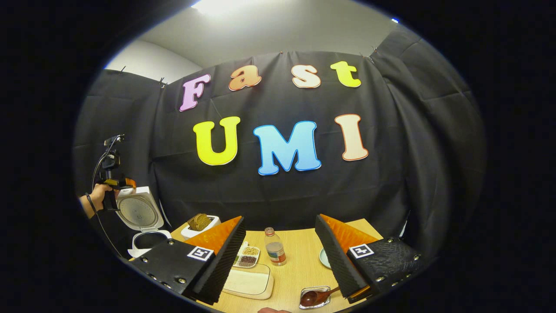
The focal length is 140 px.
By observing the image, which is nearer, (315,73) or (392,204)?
(392,204)

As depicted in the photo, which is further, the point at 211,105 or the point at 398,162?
the point at 211,105

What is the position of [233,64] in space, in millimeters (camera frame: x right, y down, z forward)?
(-359, -831, 825)

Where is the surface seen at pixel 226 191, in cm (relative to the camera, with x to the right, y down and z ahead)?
(-32.4, 23.2, 80.1)

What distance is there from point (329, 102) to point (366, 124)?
0.281 meters

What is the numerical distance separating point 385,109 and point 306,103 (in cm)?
56.2

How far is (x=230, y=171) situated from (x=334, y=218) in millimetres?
707

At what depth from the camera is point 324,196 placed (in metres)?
0.750

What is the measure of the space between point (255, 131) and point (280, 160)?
0.791 feet

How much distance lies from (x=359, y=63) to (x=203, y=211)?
175.4 centimetres

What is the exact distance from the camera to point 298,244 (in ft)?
1.730

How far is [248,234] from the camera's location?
0.651m

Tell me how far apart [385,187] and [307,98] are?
800 millimetres

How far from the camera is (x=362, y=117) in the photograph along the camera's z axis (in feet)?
2.424

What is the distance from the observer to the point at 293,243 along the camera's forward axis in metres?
0.548

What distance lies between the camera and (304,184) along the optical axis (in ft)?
2.517

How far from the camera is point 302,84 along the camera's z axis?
79.3 centimetres

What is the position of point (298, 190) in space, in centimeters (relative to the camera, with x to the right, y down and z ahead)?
(10.6, 20.4, 77.0)

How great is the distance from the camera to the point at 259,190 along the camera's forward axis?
791 millimetres

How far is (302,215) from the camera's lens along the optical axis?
764 millimetres
